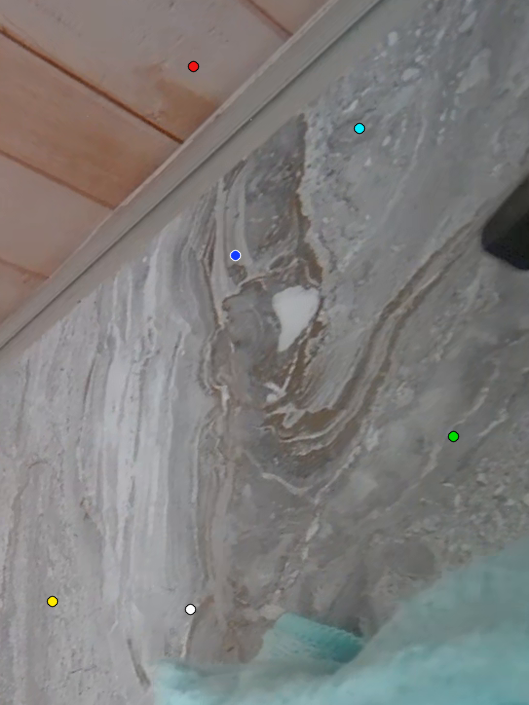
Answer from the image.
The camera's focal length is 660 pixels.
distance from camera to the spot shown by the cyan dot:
10 in
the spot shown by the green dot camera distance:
8 in
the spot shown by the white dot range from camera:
9 in
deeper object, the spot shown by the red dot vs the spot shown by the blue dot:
The spot shown by the red dot
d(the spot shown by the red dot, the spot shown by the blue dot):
4 in
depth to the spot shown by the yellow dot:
12 in
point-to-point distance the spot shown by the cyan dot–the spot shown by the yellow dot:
9 in
